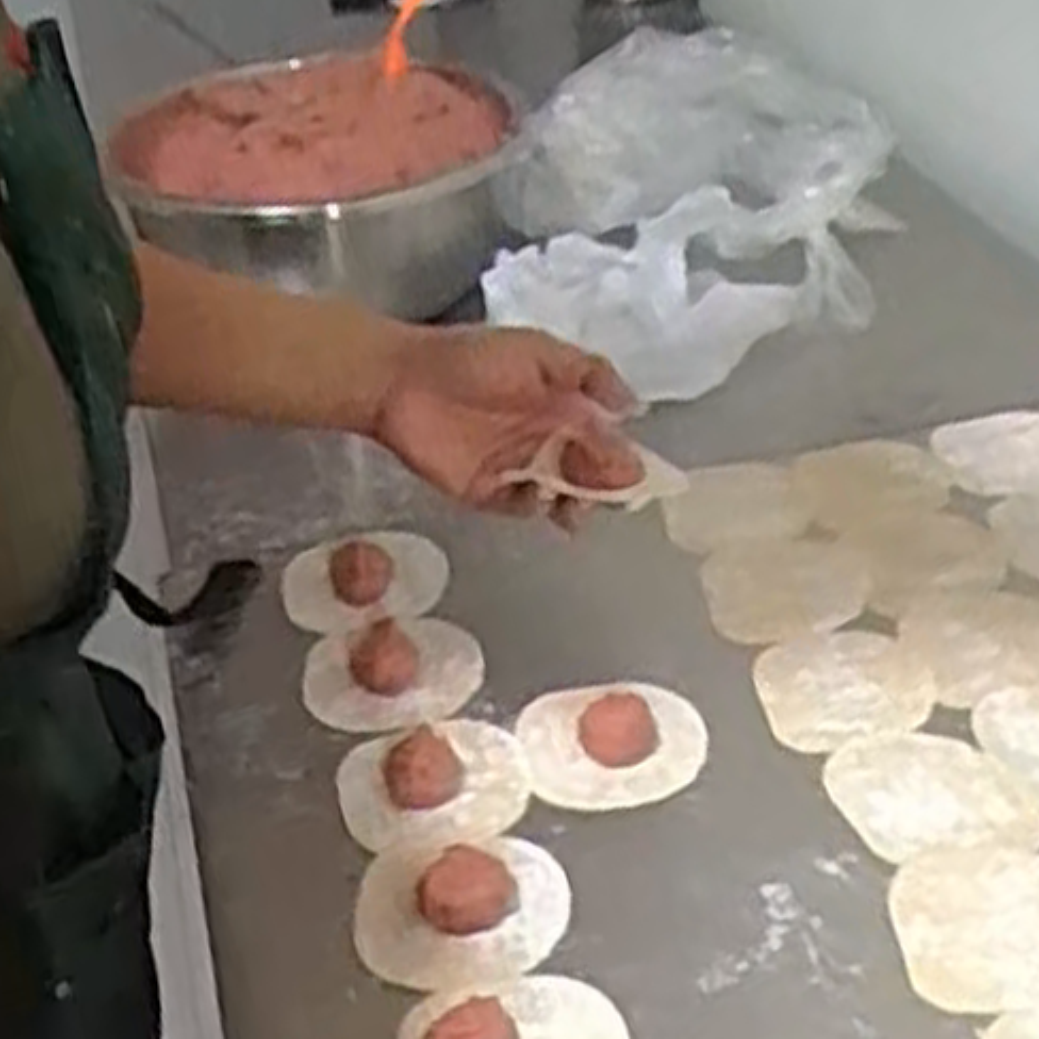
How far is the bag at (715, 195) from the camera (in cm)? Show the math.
Opposite edges: (506, 219), (898, 222)
Actual size ≈ 24.7 cm
Size in the image = √((898 - 506)² + (222 - 219)²) = 392 px
Focal length ≈ 1640 px
Depth = focal length · actual size / size in the image = 1640 · 24.7 / 392 = 103.3 cm
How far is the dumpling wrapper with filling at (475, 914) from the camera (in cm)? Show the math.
Opposite edges: (352, 931), (571, 899)
Actual size ≈ 8.8 cm
Size in the image = √((571 - 352)² + (931 - 899)²) = 221 px
Depth = focal length · actual size / size in the image = 1640 · 8.8 / 221 = 65.3 cm
